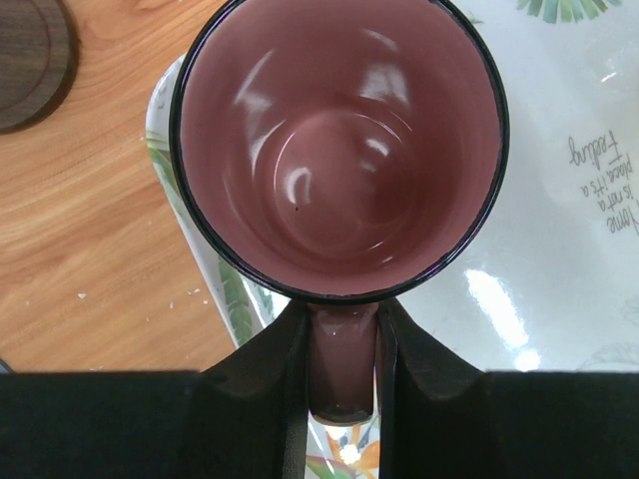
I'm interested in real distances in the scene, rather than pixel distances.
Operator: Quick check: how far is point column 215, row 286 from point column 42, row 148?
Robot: 12.0 centimeters
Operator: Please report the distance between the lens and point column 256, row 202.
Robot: 13.8 centimeters
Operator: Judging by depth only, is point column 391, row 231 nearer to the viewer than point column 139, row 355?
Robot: yep
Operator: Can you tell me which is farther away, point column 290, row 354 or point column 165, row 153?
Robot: point column 165, row 153
